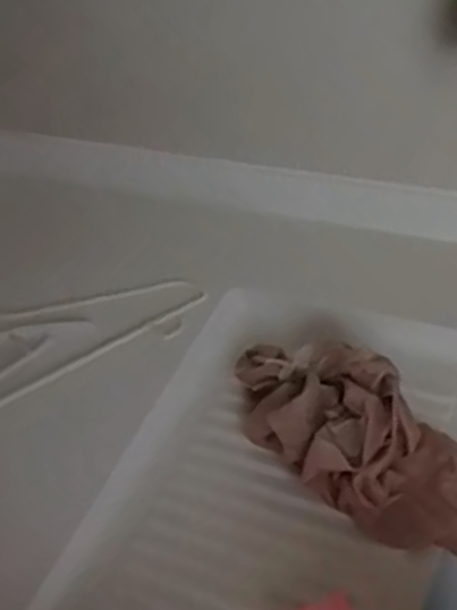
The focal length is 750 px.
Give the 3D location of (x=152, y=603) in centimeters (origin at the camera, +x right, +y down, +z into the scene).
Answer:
(-5.1, 20.5, 52.8)

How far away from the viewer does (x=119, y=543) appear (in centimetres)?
56.2

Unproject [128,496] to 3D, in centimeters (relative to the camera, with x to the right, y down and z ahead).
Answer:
(-7.4, 14.6, 59.1)

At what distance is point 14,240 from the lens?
821mm

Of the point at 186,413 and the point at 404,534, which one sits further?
the point at 186,413

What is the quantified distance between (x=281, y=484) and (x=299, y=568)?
66mm

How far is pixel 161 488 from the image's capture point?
58.4 centimetres

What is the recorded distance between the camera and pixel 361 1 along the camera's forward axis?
3.484ft

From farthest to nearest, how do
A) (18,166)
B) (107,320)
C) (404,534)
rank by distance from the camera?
(18,166) > (107,320) > (404,534)

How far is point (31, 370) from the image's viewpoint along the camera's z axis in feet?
2.218

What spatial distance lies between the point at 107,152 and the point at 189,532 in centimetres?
43.0

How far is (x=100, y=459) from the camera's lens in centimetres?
61.6

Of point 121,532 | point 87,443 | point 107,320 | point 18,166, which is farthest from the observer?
point 18,166

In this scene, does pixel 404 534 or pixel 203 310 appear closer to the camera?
pixel 404 534

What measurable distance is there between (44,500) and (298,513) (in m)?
0.197

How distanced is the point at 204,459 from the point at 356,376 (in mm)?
135

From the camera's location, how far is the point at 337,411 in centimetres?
54.6

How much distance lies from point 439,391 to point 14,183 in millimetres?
498

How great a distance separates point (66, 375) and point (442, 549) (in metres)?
0.345

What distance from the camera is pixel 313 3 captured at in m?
1.081

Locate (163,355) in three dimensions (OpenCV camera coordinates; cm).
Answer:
(-5.3, 4.3, 65.9)

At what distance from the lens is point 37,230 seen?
2.714 feet

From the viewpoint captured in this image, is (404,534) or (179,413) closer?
(404,534)
